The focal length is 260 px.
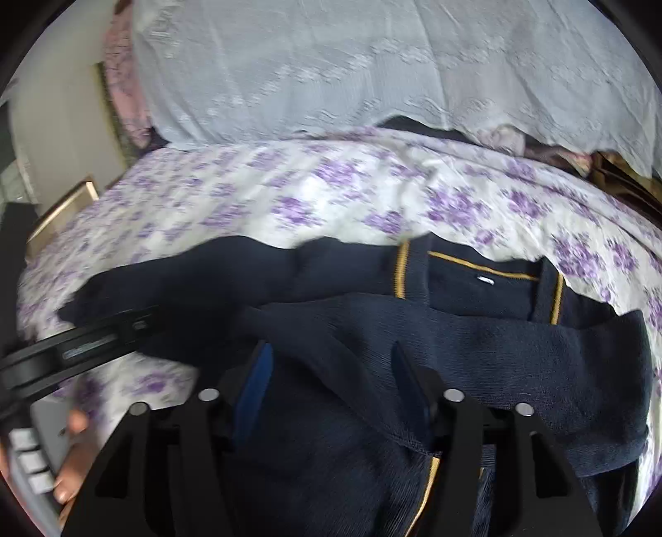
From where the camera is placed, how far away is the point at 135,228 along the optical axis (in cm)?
33.3

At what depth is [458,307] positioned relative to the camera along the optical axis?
17.3 centimetres

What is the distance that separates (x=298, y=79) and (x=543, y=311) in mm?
605

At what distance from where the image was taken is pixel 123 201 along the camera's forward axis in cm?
49.1

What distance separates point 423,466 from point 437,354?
73mm

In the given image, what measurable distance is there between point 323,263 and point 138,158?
1524 mm

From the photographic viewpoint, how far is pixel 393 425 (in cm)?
11.1

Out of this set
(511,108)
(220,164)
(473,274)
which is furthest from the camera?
(220,164)

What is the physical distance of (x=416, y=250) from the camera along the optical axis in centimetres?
20.9

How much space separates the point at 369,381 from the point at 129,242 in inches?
15.36

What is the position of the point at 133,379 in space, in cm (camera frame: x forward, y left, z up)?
(14.6, 15.7, -7.6)

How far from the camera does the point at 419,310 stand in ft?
0.55

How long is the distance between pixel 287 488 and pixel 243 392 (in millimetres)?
72

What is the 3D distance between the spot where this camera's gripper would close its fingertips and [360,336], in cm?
2.7

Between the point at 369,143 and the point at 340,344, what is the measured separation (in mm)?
370

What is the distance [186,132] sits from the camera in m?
0.66

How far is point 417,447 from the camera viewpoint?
103 mm

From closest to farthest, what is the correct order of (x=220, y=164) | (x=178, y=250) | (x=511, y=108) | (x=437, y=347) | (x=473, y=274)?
(x=437, y=347) < (x=473, y=274) < (x=178, y=250) < (x=511, y=108) < (x=220, y=164)

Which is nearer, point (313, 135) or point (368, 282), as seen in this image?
point (368, 282)

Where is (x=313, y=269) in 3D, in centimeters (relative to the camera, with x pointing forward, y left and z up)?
(20.1, 1.5, 1.0)

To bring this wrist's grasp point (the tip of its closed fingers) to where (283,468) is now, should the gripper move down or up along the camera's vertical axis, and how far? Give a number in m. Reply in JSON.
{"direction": "down", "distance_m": 0.060}

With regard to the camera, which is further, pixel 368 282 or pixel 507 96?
pixel 507 96

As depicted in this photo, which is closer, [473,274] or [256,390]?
[256,390]

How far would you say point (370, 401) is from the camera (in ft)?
0.39

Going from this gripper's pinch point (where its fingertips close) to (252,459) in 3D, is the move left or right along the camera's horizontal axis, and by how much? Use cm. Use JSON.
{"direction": "left", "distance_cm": 4.4}

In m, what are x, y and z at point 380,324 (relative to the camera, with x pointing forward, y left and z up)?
(0.156, -0.030, -0.026)

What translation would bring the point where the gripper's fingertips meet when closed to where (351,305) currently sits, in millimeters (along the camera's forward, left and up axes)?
(36, -11, 22)
